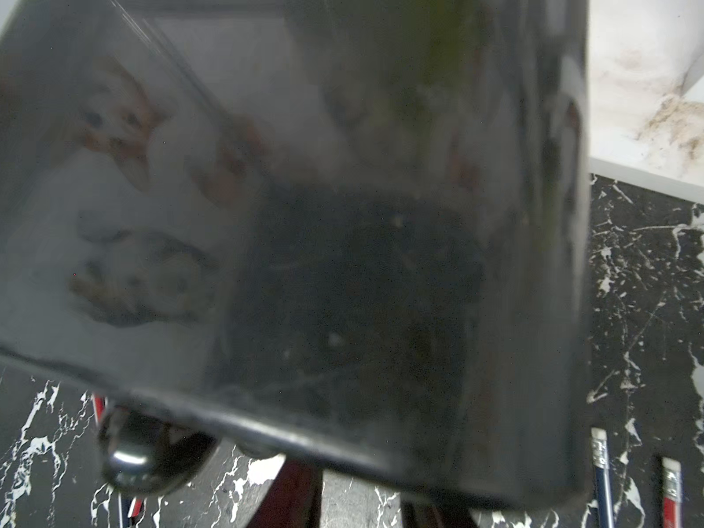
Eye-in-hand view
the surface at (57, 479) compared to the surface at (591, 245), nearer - The surface at (591, 245).
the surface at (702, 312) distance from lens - 18.0 centimeters.
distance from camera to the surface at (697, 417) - 16.7 centimeters.
